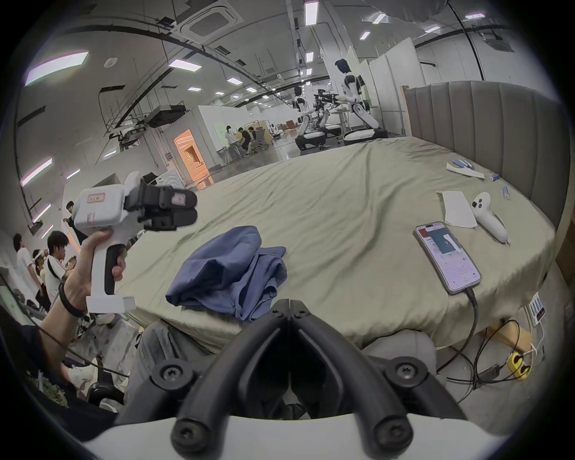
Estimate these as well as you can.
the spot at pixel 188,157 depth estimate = 22 ft
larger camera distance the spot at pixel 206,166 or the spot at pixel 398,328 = the spot at pixel 206,166
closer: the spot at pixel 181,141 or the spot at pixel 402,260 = the spot at pixel 402,260
